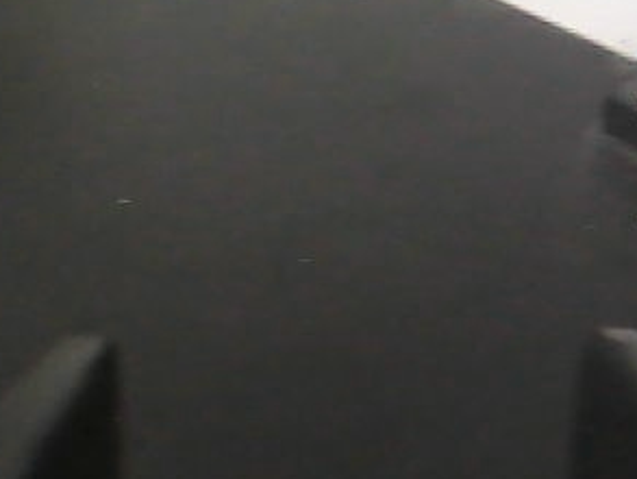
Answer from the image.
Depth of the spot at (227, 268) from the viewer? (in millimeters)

521 millimeters.

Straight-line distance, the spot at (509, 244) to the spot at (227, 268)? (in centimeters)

13.9 centimeters.

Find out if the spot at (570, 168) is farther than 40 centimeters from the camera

Yes.

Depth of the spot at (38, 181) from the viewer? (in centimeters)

59.6 centimeters.

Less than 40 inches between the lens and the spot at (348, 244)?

Yes.

